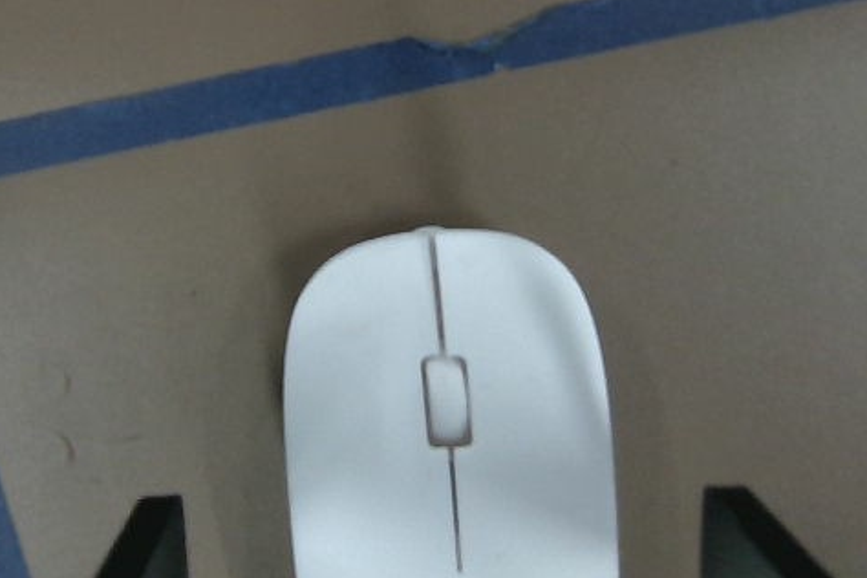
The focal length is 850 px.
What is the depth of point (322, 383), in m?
0.145
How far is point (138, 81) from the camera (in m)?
0.154
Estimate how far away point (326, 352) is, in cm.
14.5
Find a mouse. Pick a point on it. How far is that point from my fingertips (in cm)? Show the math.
Where the fingertips would meet: at (439, 515), depth ≈ 16.0 cm
Mouse: at (450, 454), depth ≈ 14.5 cm
Ahead = object depth − fingertip depth = 14.5 − 16.0 = -1.5 cm
Right of the fingertips ≈ 0.1 cm
Down from the fingertips ≈ -1.6 cm
Total distance = √(ahead² + right² + down²) = √((-1.5)² + 0.1² + (-1.6)²) = 2.2 cm
